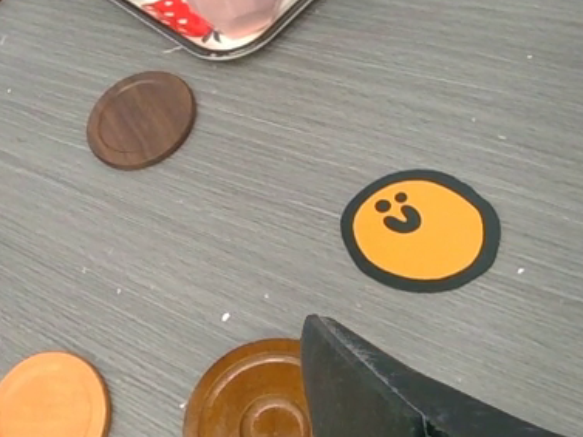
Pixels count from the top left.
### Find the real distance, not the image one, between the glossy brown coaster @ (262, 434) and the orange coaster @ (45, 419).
It comes to 5.7 inches.

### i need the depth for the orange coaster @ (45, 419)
That's 16.1 inches.

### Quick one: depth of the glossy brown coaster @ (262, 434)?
Approximately 15.0 inches.

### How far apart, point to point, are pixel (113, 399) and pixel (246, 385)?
Estimated: 3.5 inches.

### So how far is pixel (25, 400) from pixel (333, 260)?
8.7 inches or so.

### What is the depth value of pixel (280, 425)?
It's 15.1 inches away.

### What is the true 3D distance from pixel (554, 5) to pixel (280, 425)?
That's roughly 13.1 inches.

